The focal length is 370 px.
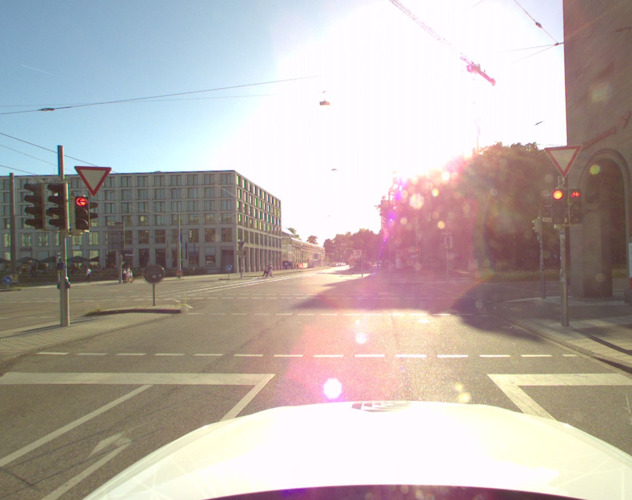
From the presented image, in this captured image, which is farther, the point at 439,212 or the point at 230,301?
the point at 439,212

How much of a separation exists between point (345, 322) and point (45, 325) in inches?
306

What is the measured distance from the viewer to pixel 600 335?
641 centimetres

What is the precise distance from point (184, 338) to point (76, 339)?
2.10 metres

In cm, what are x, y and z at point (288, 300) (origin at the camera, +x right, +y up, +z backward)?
(-101, -211, -1580)

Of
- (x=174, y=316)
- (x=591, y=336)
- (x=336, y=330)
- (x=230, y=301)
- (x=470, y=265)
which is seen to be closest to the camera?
(x=591, y=336)

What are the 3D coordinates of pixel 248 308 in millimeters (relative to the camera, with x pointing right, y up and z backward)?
(-2257, -2040, -13538)

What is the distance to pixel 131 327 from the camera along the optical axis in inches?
395

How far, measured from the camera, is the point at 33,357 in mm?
6916

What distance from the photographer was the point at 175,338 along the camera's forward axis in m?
8.32

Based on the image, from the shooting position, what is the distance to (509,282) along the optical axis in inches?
848

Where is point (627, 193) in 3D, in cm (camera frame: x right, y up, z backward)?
(922, 166, -956)

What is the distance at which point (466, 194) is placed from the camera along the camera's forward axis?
4718 cm

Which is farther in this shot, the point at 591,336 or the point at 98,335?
the point at 98,335

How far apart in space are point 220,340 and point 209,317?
3624mm

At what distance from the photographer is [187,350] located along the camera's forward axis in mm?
7035

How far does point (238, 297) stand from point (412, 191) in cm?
3258

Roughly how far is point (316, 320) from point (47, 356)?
219 inches

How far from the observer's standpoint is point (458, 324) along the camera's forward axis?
884cm

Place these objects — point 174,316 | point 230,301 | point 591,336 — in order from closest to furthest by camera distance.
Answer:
1. point 591,336
2. point 174,316
3. point 230,301

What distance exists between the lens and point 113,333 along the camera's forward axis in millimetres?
8998

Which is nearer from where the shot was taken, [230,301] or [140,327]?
[140,327]

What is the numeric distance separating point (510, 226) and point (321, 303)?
4061cm
